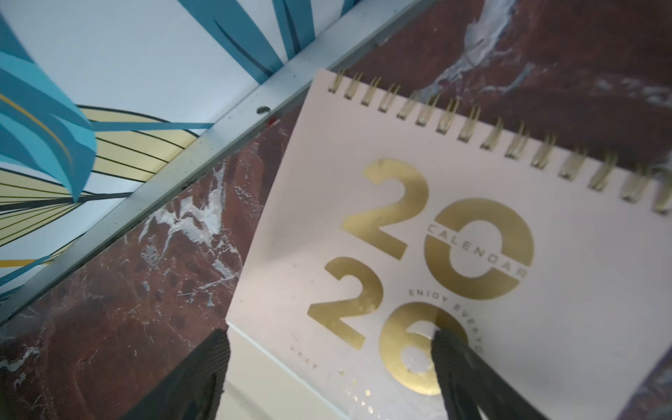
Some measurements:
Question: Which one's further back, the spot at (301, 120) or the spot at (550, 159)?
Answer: The spot at (301, 120) is the farther one.

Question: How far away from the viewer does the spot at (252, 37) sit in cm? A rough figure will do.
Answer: Estimated at 13 cm.

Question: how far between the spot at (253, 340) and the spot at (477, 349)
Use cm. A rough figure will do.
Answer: It's about 12 cm.

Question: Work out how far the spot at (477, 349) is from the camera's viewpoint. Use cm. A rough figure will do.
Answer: The spot at (477, 349) sits about 9 cm away.

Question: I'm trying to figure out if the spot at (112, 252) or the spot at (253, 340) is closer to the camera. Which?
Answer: The spot at (253, 340) is closer to the camera.

